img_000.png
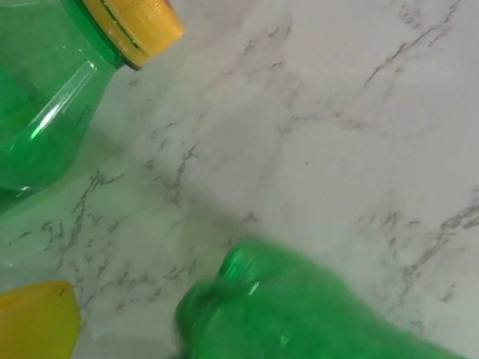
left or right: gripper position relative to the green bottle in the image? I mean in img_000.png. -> right
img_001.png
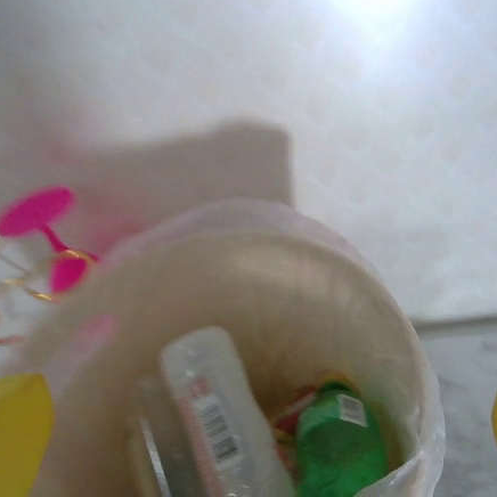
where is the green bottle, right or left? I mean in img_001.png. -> right
